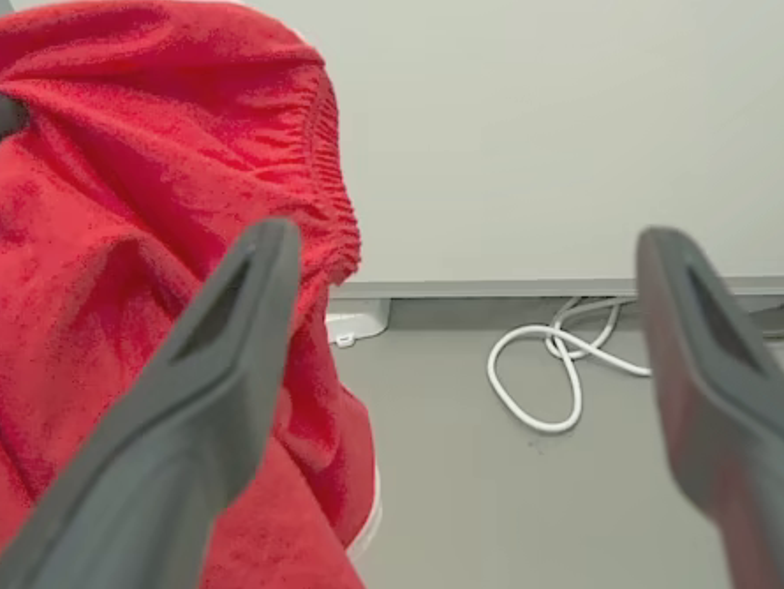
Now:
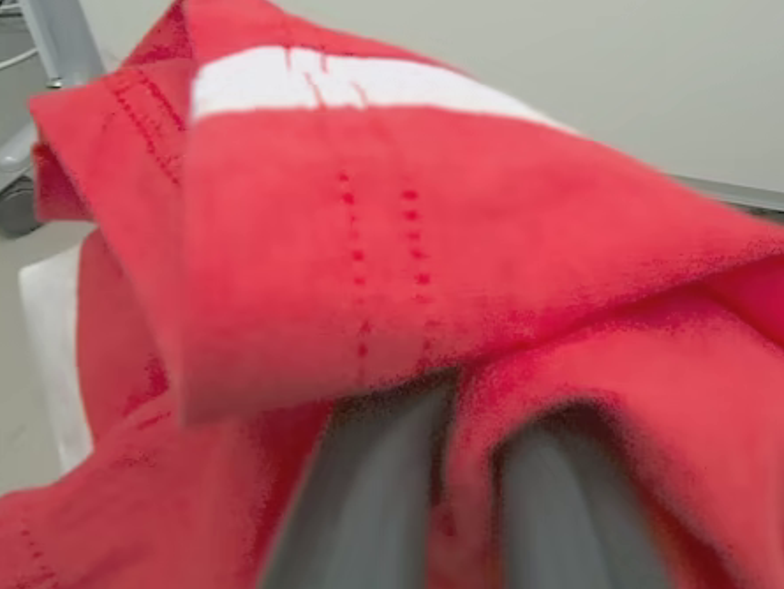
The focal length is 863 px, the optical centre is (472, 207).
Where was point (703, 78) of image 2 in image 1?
[717, 180]
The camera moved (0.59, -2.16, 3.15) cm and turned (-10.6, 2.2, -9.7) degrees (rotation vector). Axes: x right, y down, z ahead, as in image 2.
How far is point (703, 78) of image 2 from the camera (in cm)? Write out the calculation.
In image 1: (717, 180)
Lens distortion: small
Corrected for the turn = (717, 180) rotated by (10.6, -2.2, 9.7) degrees = (700, 59)
Disparity in y = 59 - 78 = -19 px
Pixels from centre = 59 - 207 = -148 px
Depth = (focal length × move down - pixels from centre × move ahead) / disparity = (863 × (-2.16) - (-148) × 3.15) / (-19) = (-1864.08 - (-466.2)) / (-19) = -1397.88 / (-19) = 73.6 cm
